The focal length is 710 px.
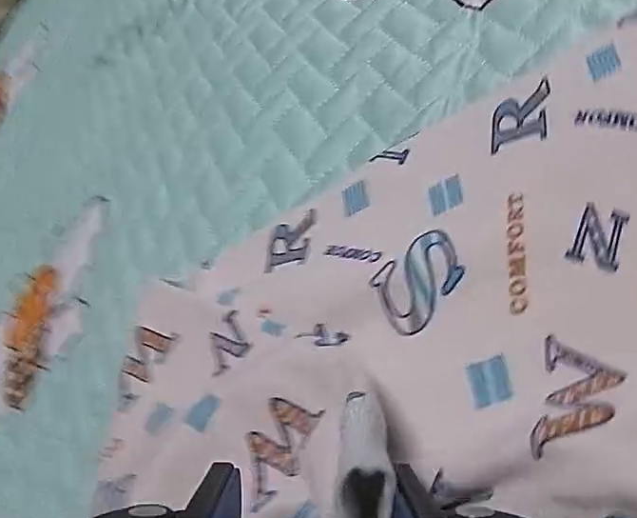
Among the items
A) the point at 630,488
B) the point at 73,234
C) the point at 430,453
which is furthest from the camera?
the point at 73,234

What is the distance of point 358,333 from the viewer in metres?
0.20

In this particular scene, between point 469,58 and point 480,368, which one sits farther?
point 469,58

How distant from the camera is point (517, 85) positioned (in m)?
0.21

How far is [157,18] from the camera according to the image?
1.504ft

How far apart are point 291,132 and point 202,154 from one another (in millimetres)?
58

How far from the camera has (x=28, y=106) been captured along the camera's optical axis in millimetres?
572

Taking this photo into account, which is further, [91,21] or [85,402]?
[91,21]

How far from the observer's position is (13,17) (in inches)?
32.48

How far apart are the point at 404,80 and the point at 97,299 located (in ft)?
0.58

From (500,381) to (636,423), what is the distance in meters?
0.04

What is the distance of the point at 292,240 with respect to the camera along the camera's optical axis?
0.811 ft

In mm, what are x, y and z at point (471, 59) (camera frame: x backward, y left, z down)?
(-237, -53, -70)

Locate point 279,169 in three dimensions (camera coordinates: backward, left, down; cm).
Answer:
(-27.9, 1.5, -3.6)

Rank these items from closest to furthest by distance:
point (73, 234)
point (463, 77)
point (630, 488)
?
point (630, 488), point (463, 77), point (73, 234)

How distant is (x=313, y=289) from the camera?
226 millimetres

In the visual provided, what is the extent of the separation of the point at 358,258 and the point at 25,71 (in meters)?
0.55

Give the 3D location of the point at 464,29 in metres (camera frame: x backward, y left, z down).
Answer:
(-0.246, -0.053, -0.084)

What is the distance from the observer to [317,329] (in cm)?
21.0

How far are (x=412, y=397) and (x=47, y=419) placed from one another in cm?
20.4

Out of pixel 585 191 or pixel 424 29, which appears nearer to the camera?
pixel 585 191

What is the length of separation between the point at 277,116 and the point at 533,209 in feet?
0.47

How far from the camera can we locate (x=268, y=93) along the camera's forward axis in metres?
0.31
